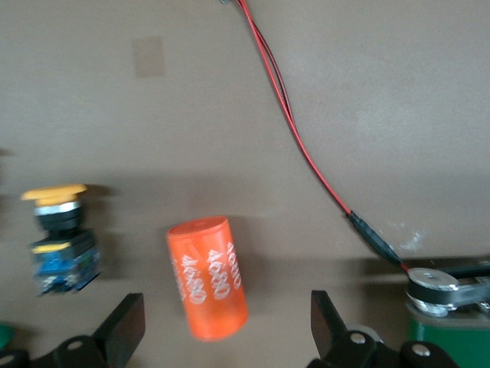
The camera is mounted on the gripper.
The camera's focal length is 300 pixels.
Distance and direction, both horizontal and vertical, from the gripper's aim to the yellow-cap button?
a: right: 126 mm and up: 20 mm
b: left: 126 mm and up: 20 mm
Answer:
b
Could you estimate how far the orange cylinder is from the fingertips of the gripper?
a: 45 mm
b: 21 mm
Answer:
a
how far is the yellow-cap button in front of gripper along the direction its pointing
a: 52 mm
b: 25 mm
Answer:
a
